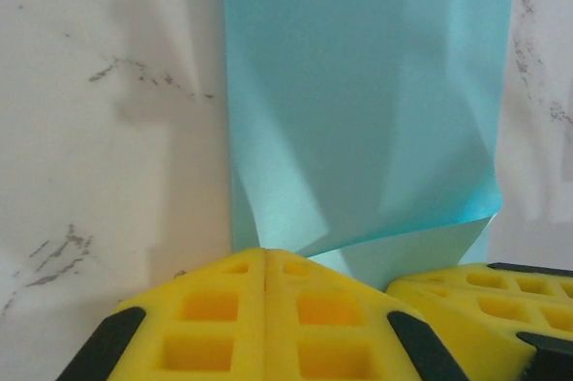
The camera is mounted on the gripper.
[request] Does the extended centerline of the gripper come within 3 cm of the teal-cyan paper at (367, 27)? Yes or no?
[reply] no
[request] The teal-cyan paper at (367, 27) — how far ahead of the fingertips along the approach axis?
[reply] about 3 cm
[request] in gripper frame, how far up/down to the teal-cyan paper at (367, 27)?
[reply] 5 cm up
